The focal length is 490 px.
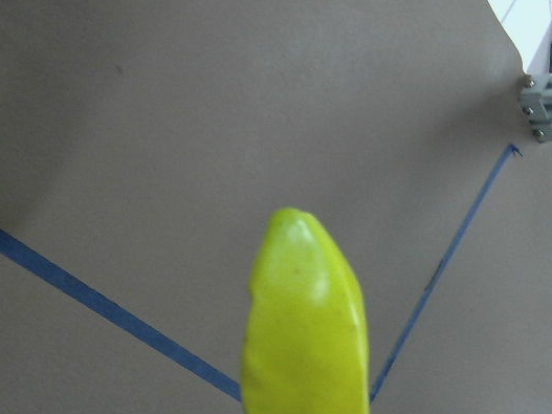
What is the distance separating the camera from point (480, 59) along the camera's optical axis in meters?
0.448

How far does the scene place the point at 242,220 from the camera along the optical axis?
32.6 centimetres

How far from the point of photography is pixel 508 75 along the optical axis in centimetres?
47.6

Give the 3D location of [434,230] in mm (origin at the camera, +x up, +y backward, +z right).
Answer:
(-21, -443, 143)

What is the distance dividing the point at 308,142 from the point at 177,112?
10.1 centimetres

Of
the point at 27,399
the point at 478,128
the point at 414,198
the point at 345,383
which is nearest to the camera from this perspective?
the point at 345,383

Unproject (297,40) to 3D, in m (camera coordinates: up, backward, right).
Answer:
(0.113, -0.334, 0.015)

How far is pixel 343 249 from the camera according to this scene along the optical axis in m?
0.382

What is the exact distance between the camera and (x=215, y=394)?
33.1cm

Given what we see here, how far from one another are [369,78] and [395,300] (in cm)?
18.9

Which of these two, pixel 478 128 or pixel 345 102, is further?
pixel 478 128

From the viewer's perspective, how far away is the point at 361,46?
367 mm

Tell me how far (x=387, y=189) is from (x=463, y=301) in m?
0.165

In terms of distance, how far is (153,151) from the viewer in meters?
0.286

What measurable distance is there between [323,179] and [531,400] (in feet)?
1.444

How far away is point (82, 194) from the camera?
26.6 centimetres

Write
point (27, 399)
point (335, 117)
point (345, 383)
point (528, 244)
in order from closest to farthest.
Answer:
point (345, 383), point (27, 399), point (335, 117), point (528, 244)

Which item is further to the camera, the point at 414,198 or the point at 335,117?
the point at 414,198

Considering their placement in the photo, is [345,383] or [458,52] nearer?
[345,383]

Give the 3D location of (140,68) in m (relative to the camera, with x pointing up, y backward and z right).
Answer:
(0.078, -0.276, -0.076)

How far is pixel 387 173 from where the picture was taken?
1.307ft

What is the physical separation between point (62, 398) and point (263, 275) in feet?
0.648

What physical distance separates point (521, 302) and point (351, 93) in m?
0.341
